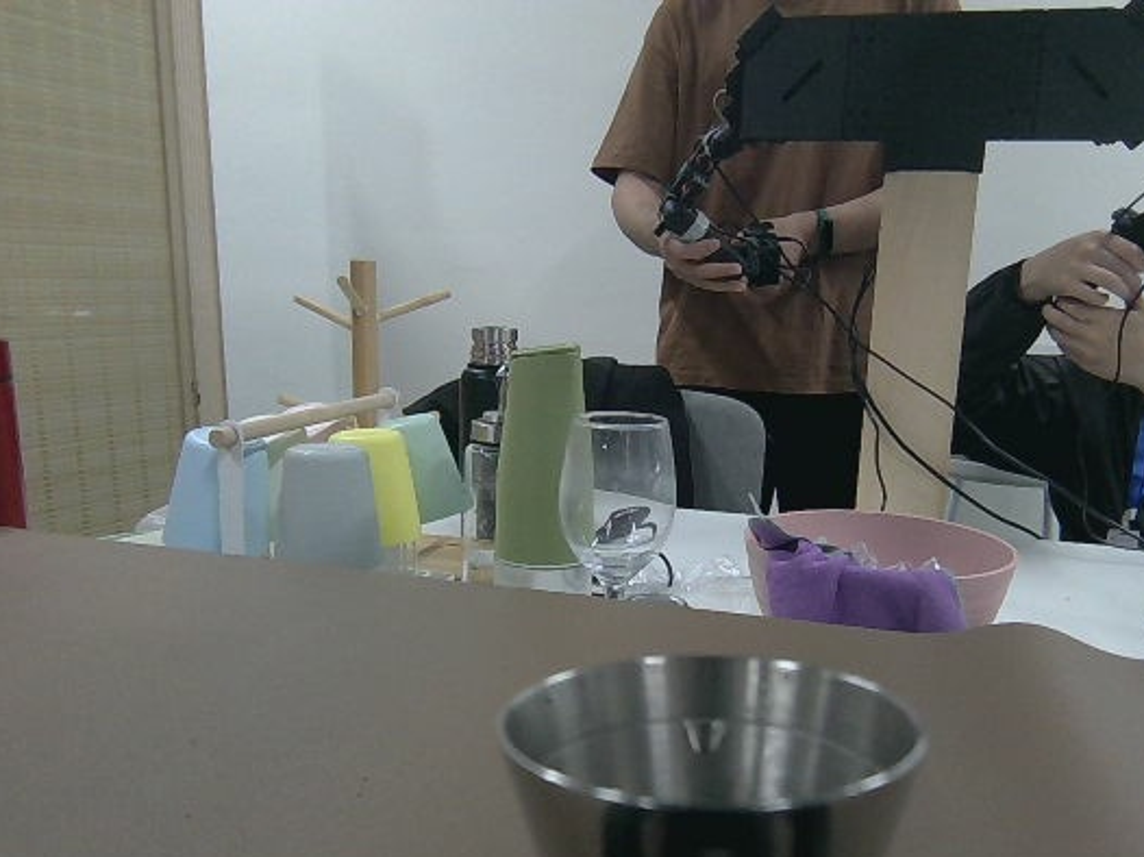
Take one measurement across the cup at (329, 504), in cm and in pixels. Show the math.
True size ≈ 6.2 cm
Edges: (281, 500), (374, 508)
Size in pixels = √((374 - 281)² + (508 - 500)²) = 93 px
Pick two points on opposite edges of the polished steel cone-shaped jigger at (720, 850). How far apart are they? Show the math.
True size ≈ 4.8 cm
Edges: (538, 850), (884, 850)
Size in pixels = 884 - 538 = 346 px
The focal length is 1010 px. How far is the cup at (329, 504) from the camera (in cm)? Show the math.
Depth = focal length · true size / size in pixels = 1010 · 6.2 / 93 = 67.3 cm
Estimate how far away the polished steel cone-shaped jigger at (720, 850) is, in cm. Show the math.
Depth = focal length · true size / size in pixels = 1010 · 4.8 / 346 = 14.0 cm
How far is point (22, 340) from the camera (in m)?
1.57
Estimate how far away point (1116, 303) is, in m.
1.10
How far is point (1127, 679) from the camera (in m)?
0.48
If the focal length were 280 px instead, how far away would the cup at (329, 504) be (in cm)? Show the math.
Depth = focal length · true size / size in pixels = 280 · 6.2 / 93 = 18.7 cm
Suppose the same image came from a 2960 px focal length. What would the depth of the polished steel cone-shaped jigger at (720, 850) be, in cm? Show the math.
Depth = focal length · true size / size in pixels = 2960 · 4.8 / 346 = 41.1 cm
